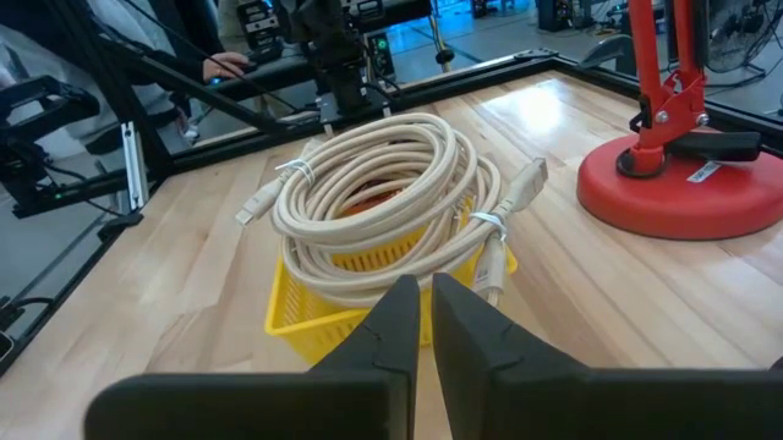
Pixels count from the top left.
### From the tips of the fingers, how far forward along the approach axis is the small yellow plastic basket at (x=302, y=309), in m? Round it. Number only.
0.14

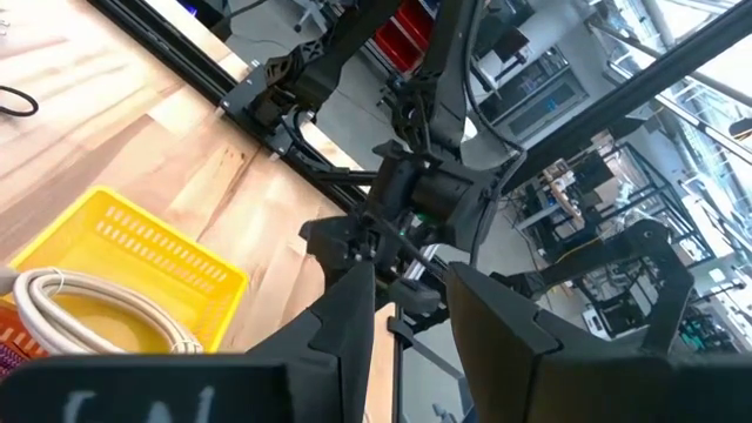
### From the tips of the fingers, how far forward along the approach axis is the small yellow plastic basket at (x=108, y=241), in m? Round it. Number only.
0.22

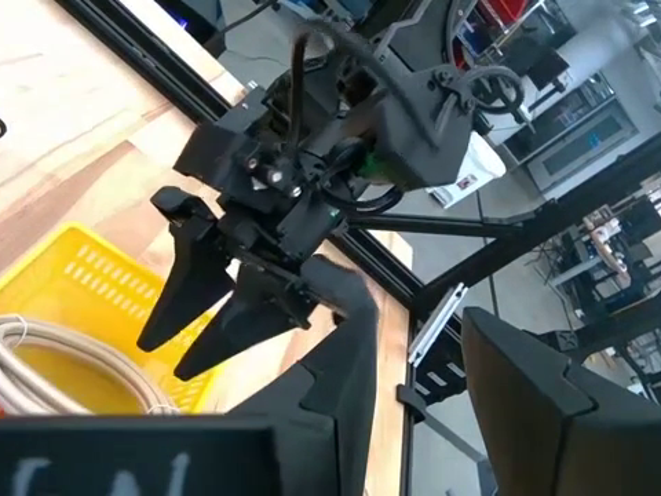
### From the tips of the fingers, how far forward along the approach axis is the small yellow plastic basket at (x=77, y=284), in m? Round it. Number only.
0.23

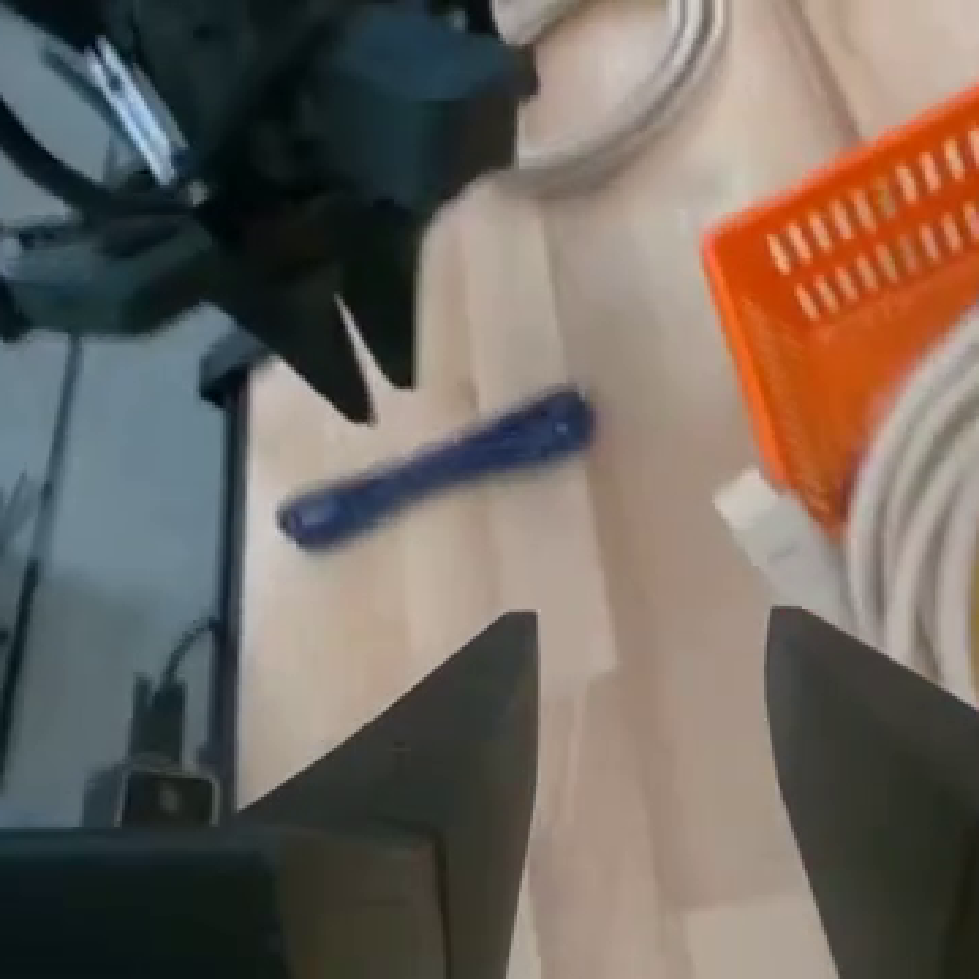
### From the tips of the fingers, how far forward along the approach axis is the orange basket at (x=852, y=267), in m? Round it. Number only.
0.20

